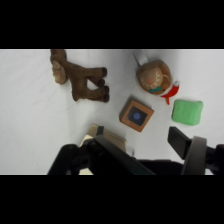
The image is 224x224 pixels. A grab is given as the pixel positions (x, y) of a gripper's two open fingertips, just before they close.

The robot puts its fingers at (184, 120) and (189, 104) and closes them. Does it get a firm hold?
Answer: No

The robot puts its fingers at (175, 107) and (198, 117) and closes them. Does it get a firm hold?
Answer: No

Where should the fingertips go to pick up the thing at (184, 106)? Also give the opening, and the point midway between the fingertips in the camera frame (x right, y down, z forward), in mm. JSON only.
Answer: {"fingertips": [[182, 124], [191, 100]], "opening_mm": 90, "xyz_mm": [263, -4, 428]}

